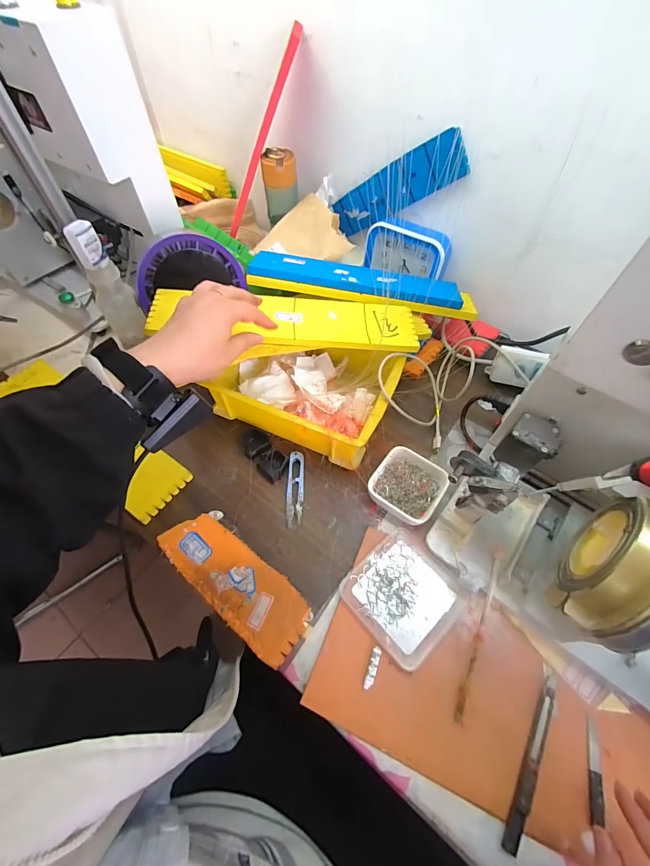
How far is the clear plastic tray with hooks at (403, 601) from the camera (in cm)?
37.4
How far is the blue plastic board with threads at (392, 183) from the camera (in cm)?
54.4
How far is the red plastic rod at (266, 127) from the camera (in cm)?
56.9
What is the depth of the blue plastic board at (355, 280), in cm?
53.1
